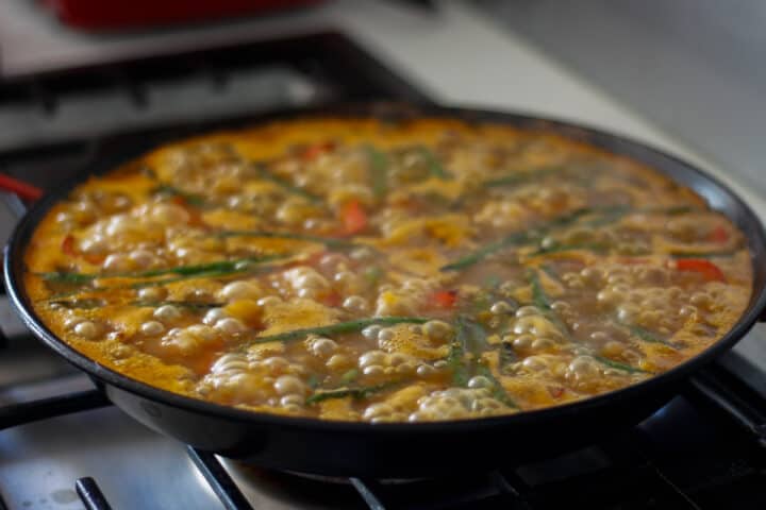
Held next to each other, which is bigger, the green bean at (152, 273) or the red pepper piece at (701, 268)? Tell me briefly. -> The green bean, in real size.
